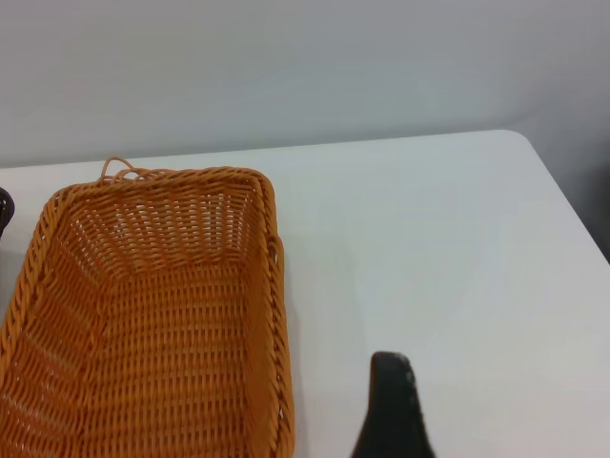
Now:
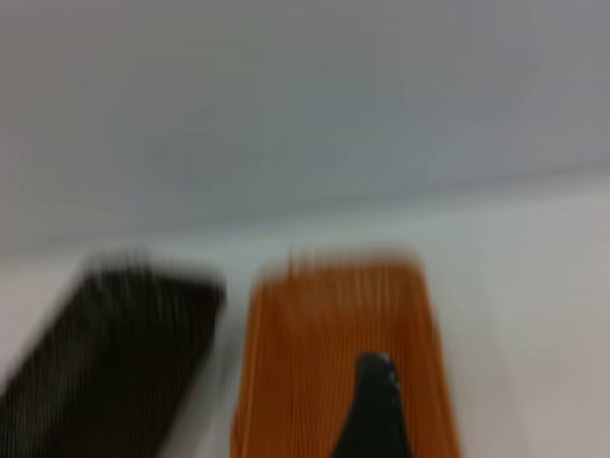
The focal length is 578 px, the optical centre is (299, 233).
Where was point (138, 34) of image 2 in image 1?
out of view
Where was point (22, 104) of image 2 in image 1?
out of view
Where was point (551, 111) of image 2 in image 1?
[414, 28]
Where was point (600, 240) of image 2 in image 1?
[459, 174]
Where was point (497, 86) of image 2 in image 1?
out of view
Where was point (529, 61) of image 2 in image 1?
out of view
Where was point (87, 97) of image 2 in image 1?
out of view
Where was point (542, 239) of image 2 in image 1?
[399, 172]
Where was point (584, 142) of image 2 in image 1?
[447, 74]
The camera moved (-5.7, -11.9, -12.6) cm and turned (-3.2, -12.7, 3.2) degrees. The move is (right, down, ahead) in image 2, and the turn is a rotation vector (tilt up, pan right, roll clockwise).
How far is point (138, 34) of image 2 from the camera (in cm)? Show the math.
In image 1: out of view, so can't triangulate
Estimated depth ≈ 64.1 cm
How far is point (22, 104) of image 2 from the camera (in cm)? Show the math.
In image 1: out of view, so can't triangulate
Estimated depth ≈ 70.8 cm
